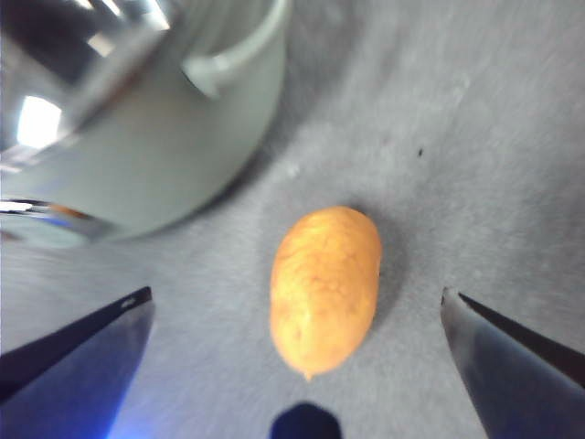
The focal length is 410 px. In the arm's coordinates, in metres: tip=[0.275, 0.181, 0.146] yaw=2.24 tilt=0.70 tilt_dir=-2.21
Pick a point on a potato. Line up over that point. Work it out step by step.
Potato: pixel (324, 286)
Going straight down, the gripper lands at: (326, 313)
Gap right in the picture ≈ -0.001 m
Gap up in the picture ≈ 0.012 m
Picture right, in the arm's axes = (cos(yaw), sin(yaw)) = (cos(2.24), sin(2.24)) = (-0.620, 0.784)
Picture up, in the arm's axes = (-sin(yaw), cos(yaw)) = (-0.784, -0.620)
Move = gap right * picture right + gap up * picture up = -0.001 * (-0.620, 0.784) + 0.012 * (-0.784, -0.620) = (-0.009, -0.008) m
Goal = tip + move = (0.275, 0.181) + (-0.009, -0.008) = (0.266, 0.173) m
Distance to move = sqrt((-0.009)^2 + (-0.008)^2) = 0.012 m
Lined up before the move (within 0.02 m)? 0.012 < 0.02, so yes
